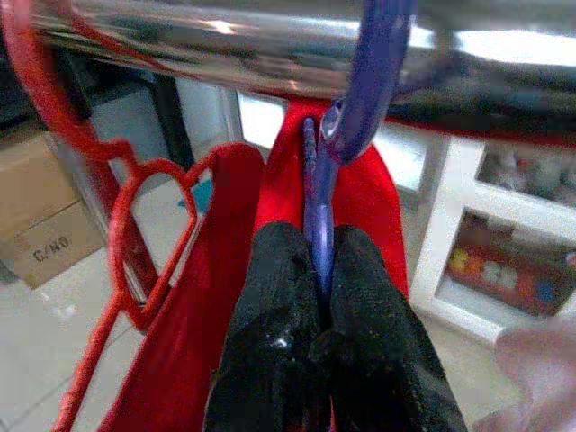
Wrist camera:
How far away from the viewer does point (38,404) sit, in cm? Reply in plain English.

From where the picture was taken, point (38,404) is about 90.2 centimetres away.

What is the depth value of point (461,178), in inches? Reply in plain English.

The z-distance from the camera to point (461,178) is 28.8 inches.

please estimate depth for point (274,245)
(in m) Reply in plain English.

From where the picture was taken, point (274,245) is about 0.076 metres away.

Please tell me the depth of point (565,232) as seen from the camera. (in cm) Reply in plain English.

The range from the camera to point (565,232) is 67.5 centimetres.

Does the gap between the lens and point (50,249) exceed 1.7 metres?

no

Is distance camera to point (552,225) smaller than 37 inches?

yes

